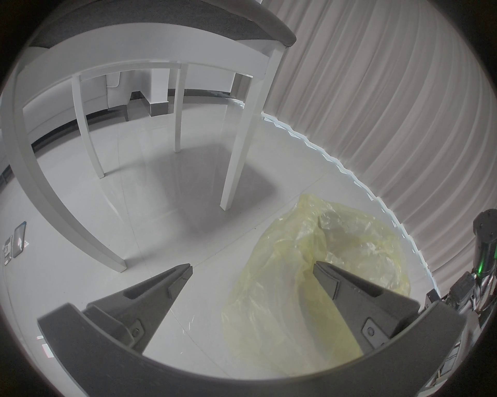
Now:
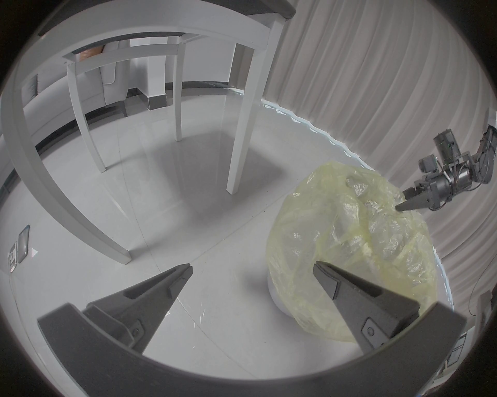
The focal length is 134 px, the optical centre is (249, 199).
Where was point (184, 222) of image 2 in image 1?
[178, 235]
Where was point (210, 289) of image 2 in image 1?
[200, 300]
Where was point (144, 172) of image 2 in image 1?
[141, 182]
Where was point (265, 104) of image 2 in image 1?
[264, 117]
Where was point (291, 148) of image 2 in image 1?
[286, 165]
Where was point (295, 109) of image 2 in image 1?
[293, 124]
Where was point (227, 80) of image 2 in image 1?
[229, 90]
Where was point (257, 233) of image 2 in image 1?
[247, 249]
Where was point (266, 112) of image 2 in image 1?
[265, 125]
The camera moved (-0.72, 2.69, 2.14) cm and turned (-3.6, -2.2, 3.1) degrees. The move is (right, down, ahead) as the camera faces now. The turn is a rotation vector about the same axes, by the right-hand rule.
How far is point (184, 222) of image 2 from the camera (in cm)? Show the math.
Same point in image 1: (178, 235)
Lens distortion: too large to triangulate
Estimated depth ≈ 31.5 cm
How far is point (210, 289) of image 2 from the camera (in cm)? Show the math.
Same point in image 1: (200, 300)
Lens distortion: too large to triangulate
Estimated depth ≈ 23.9 cm
